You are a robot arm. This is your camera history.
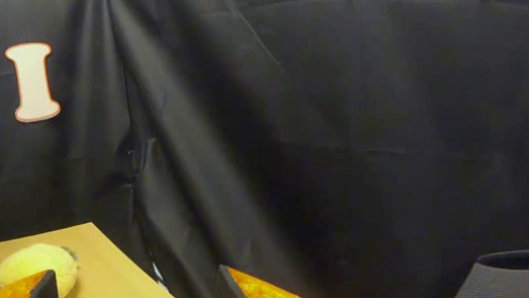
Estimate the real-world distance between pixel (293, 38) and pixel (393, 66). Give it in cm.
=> 25.4
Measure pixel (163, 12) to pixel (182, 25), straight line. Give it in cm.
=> 11.3
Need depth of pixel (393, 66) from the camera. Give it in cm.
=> 64.6
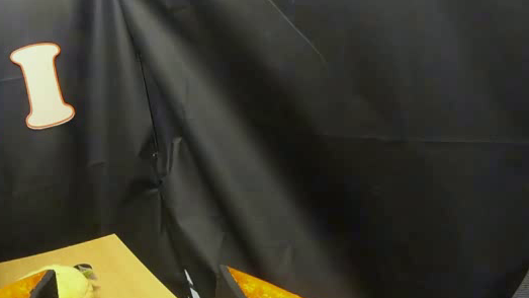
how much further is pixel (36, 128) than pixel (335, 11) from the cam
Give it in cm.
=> 19.9
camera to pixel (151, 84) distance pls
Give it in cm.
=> 100.1
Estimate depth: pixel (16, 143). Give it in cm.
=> 74.2
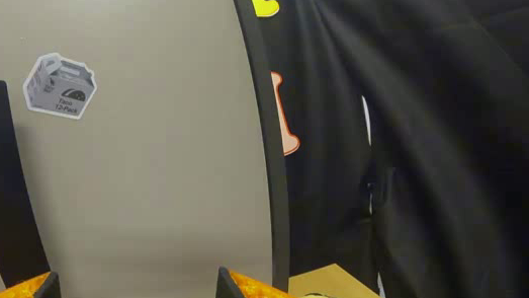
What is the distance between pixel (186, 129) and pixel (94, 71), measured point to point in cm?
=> 8.3
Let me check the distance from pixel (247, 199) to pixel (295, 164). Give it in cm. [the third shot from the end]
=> 18.3
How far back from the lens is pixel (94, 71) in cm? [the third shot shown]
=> 19.1
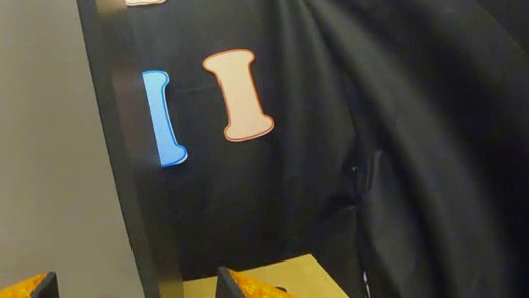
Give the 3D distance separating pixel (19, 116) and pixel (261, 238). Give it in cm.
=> 99.2
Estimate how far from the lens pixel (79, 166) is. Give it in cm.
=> 23.2
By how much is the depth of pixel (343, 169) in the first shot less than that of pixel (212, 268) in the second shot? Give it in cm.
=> 16.9
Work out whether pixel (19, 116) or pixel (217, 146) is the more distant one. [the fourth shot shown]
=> pixel (217, 146)
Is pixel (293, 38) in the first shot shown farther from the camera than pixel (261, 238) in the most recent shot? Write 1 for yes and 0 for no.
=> 0
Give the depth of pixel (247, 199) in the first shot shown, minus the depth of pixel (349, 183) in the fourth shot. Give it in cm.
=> -19.0
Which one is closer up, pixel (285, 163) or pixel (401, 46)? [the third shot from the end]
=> pixel (401, 46)
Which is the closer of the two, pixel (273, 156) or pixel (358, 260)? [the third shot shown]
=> pixel (273, 156)
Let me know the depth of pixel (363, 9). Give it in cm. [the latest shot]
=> 85.5
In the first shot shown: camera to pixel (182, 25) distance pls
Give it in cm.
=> 90.2
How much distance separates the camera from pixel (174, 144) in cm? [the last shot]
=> 87.6
